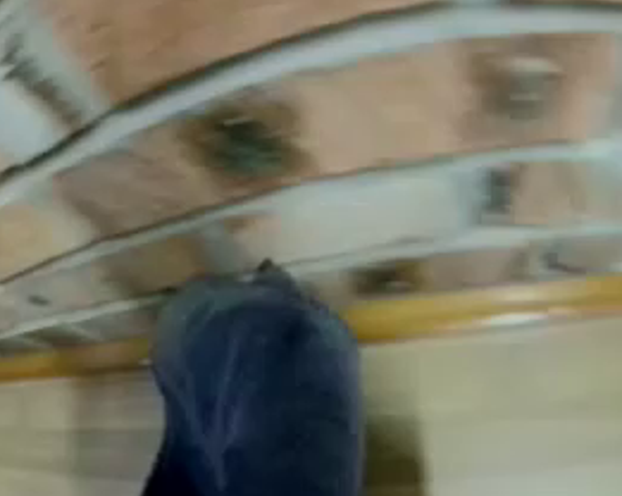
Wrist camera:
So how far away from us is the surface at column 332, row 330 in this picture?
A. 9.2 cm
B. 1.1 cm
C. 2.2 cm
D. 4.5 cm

A

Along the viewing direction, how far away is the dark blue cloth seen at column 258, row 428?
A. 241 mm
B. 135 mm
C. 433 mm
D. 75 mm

D

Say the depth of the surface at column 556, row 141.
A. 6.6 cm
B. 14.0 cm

B

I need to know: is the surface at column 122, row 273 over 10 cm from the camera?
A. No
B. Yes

B

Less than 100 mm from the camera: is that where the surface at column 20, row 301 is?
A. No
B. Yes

A

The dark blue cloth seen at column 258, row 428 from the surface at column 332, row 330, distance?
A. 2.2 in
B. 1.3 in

B

